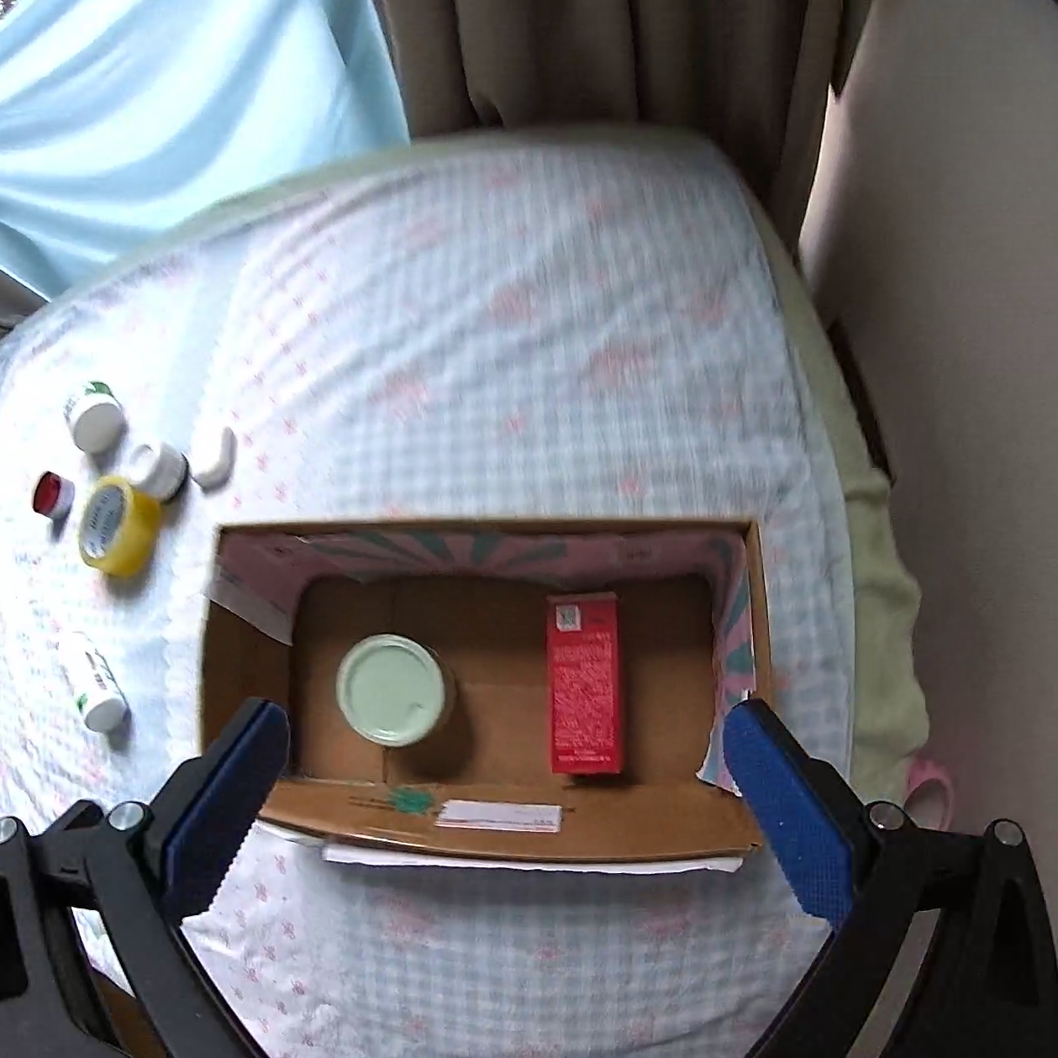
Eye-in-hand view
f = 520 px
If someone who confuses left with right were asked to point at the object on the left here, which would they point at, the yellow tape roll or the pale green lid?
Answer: the pale green lid
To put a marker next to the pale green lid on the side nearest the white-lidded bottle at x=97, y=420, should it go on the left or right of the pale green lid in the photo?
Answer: left
